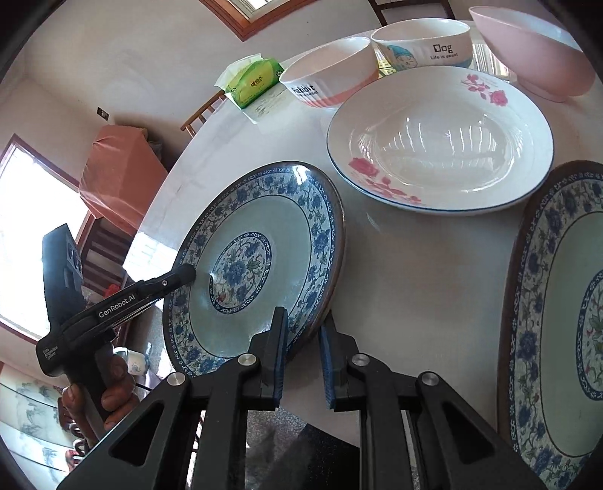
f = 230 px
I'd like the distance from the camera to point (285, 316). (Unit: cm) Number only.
11.3
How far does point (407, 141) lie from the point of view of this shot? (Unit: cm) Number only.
15.1
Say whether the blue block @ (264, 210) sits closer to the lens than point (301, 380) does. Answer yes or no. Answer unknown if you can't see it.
unknown
